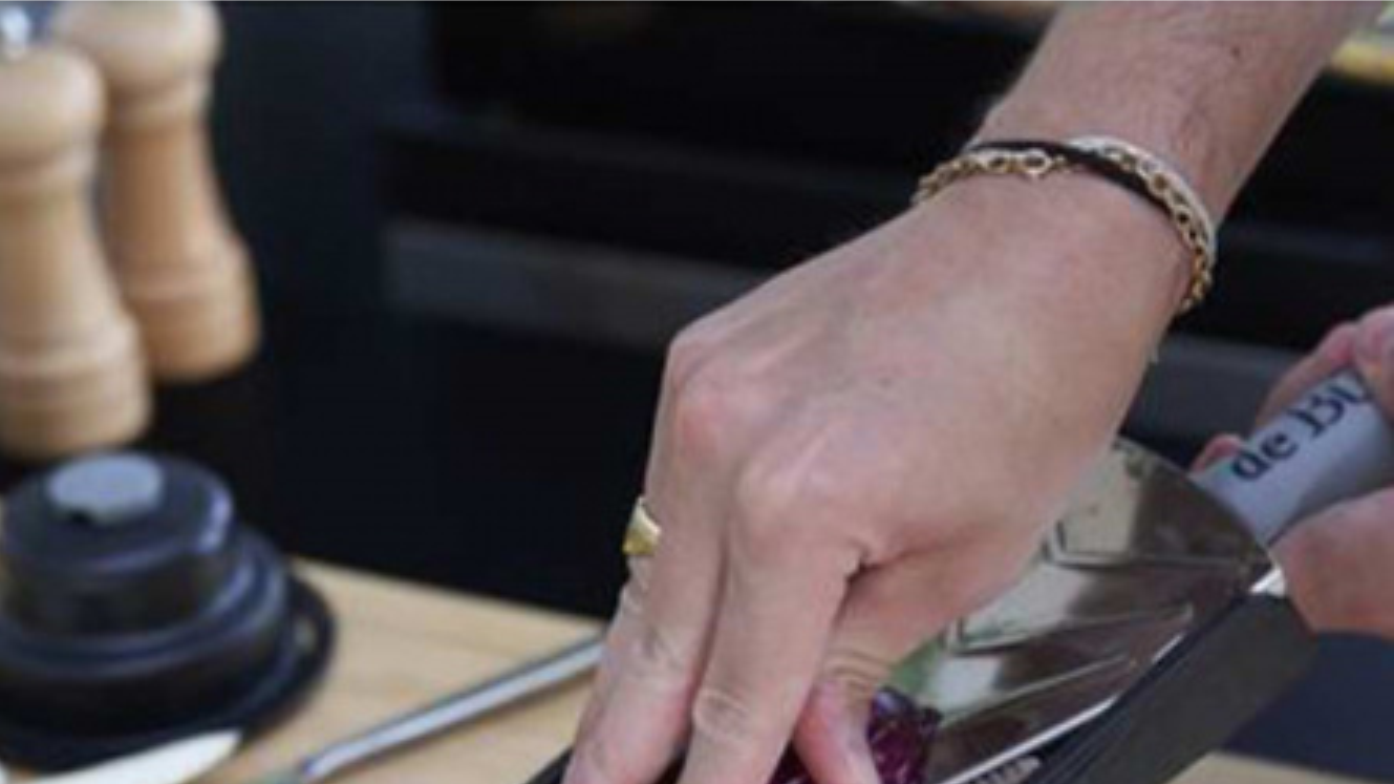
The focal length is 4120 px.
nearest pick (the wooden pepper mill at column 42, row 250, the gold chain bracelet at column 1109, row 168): gold chain bracelet
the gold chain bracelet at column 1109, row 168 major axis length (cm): 6
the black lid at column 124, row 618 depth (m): 1.12
